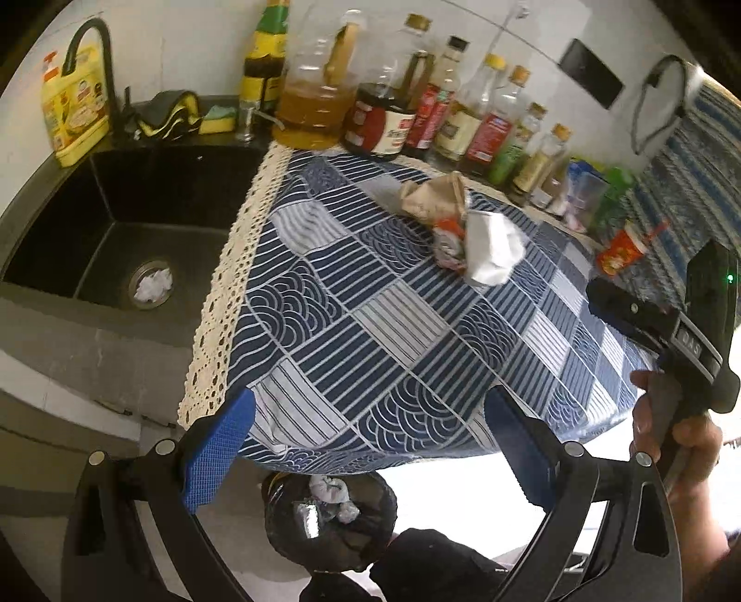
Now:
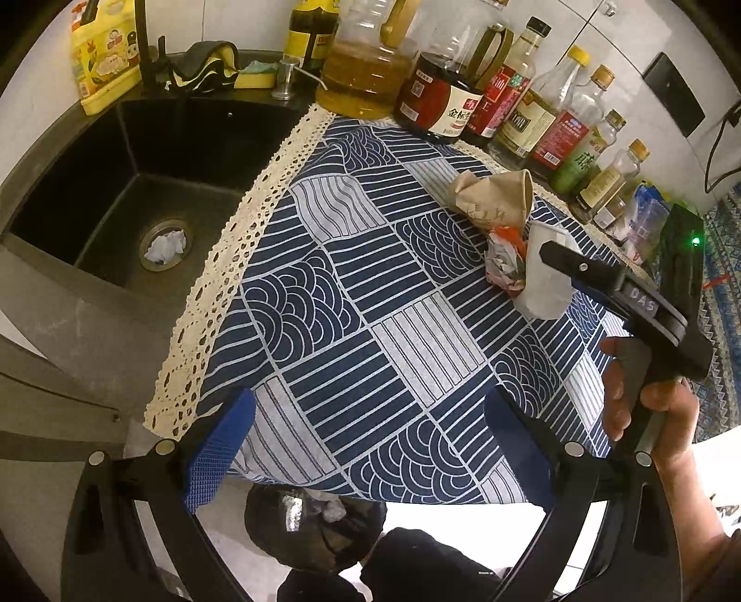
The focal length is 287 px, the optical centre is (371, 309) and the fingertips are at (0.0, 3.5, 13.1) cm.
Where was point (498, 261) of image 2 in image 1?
[444, 247]
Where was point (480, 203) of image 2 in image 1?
[423, 205]
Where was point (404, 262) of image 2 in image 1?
[368, 261]
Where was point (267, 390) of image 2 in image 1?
[282, 370]
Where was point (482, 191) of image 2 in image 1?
[422, 194]
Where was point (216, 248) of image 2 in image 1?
[218, 270]
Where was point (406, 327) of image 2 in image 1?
[379, 309]
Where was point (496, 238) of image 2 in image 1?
[440, 230]
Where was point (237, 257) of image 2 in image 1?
[238, 274]
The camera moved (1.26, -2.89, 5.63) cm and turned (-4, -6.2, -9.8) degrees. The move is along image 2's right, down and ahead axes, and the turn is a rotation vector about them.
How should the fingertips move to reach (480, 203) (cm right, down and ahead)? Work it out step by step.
In image 1: (423, 205)
Lens distortion: too large to triangulate
Depth by eye ≈ 24.5 cm
Right of the camera ≈ 10.3 cm
Down from the camera ≈ -10.0 cm
From the fingertips = (right, down, depth) - fingertips = (10.3, -10.0, 24.5) - (0.0, 3.5, 13.1) = (10.3, -13.5, 11.4) cm
Between the fingers? no
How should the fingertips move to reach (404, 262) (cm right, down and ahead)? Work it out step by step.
In image 1: (368, 261)
Lens distortion: small
With the camera's turn undone = (368, 261) rotated by (4, 6.2, 9.8) degrees = (409, 243)
Parallax in y = 243 - 262 = -19 px
Pixels from centre = 243 - 309 = -66 px
Depth = (focal length × move down - pixels from centre × move ahead) / parallax = (287 × (-2.89) - (-66) × 5.63) / (-19) = (-829.43 - (-371.58)) / (-19) = -457.85 / (-19) = 24.1 cm
Right of the camera = (x - centre x) × depth / focal length = (404 - 371) × 24.1 / 287 = 2.8 cm
Down from the camera = (y - centre y) × depth / focal length = (262 - 309) × 24.1 / 287 = -3.9 cm
From the fingertips = (right, down, depth) - fingertips = (2.8, -3.9, 24.1) - (0.0, 3.5, 13.1) = (2.8, -7.4, 11.0) cm
Between the fingers? no
